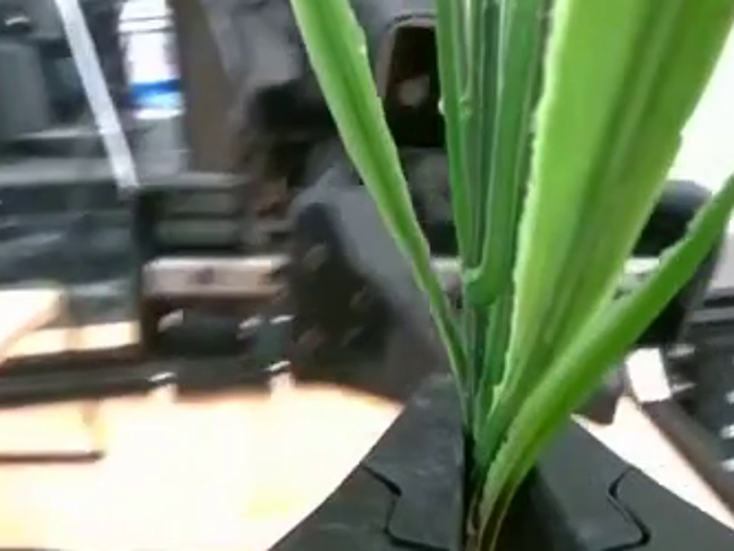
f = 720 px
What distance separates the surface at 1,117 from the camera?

1.034 m

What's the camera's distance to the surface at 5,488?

0.545 m

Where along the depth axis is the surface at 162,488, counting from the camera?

0.537 m

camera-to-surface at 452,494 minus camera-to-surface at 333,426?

-0.536 m

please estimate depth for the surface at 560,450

0.078 m

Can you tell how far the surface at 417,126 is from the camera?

0.231 m

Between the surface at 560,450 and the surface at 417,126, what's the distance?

0.167 m

